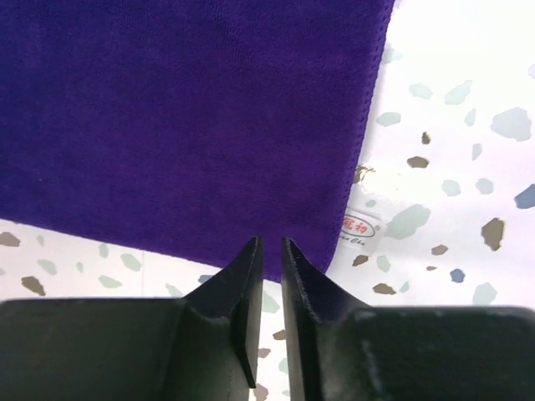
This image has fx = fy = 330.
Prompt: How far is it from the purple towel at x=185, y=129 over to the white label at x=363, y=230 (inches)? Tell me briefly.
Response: Around 4.4 inches.

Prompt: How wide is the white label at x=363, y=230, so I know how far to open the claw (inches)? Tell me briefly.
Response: Around 0.9 inches, I'd say.

